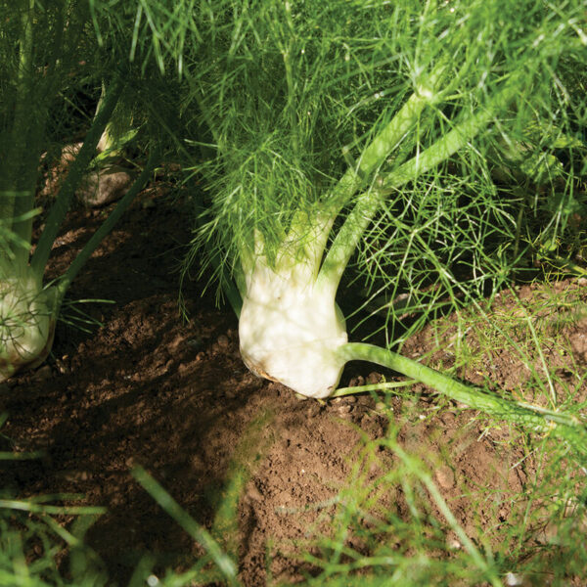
Prompt: Ranking the small stone near (105, 186) and the white fennel bulb near (292, 329) by distance from the camera, which comes out farther? Tell me briefly.
Response: The small stone is further.

Prompt: How wide is the white fennel bulb near (292, 329), so I know how far to open the claw? Tell me briefly.
Response: That'd be about 74 mm.

Prompt: Real size comparison: the white fennel bulb near (292, 329) versus the small stone near (105, 186). Which is bigger? Tell me briefly.
Response: The white fennel bulb is the larger one.

